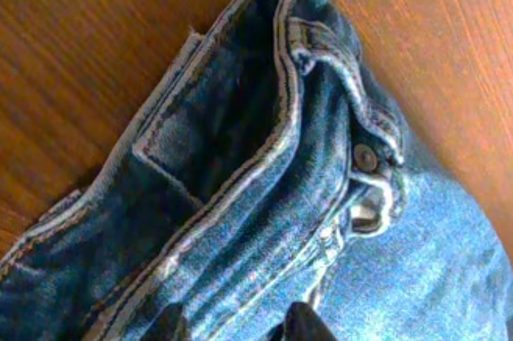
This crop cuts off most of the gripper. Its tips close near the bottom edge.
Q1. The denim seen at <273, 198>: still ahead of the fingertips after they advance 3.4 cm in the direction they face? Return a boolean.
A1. true

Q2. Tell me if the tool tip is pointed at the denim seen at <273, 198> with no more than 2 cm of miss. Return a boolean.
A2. true

